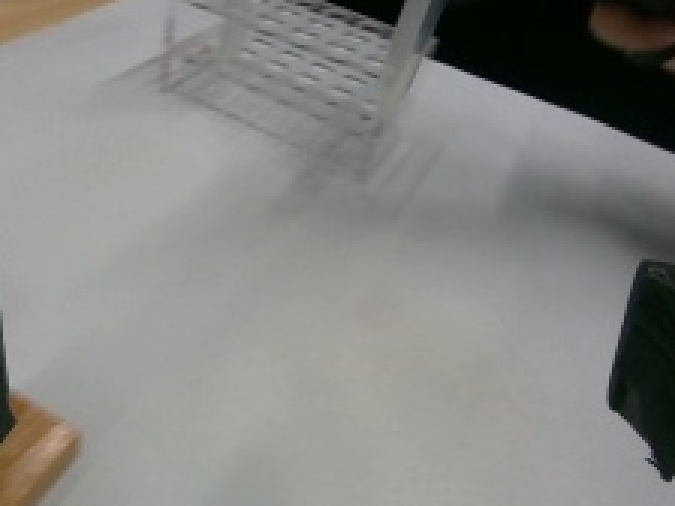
Give an estimate of the distance between pixel [206, 272] and pixel [134, 194]. Report lengths in m. 0.070 meters
Depth estimate for pixel [426, 353], please. Report lengths in m. 0.316 meters
Distance from camera to pixel [206, 272]: does it exceed 0.6 meters? Answer yes or no. no
closer one? pixel [366, 167] / pixel [134, 194] pixel [134, 194]
